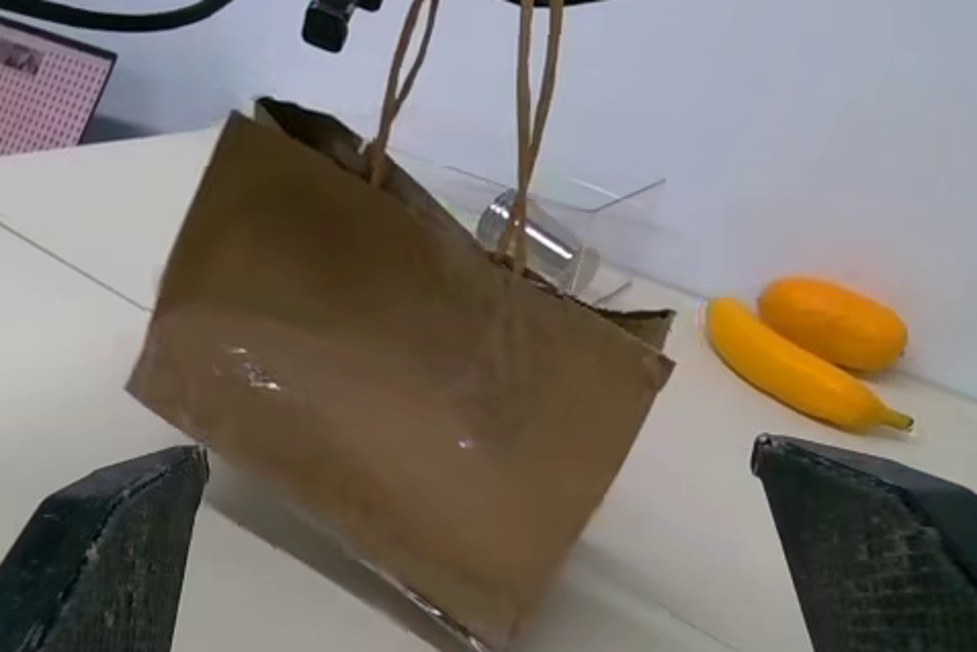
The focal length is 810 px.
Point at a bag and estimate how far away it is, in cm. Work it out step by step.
Pixel: (451, 411)
Opposite edges: (185, 227), (599, 500)
Apparent span = √((599 - 185)² + (500 - 227)²) = 496 px
Real span ≈ 18.2 cm
Distance from the camera = focal length × real span / apparent span = 810 × 18.2 / 496 = 29.7 cm
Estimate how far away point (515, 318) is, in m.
0.27
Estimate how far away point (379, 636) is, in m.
0.33
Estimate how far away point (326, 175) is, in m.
0.28
